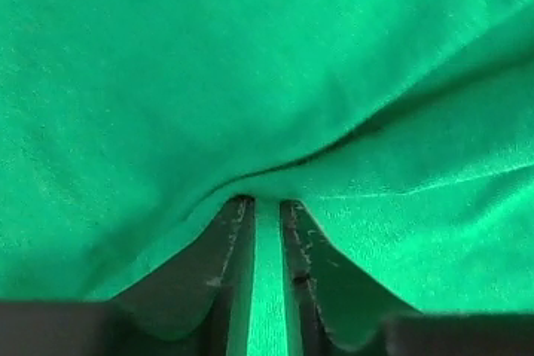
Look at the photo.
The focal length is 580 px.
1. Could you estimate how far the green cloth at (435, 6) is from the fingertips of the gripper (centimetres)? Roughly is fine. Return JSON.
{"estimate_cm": 6}
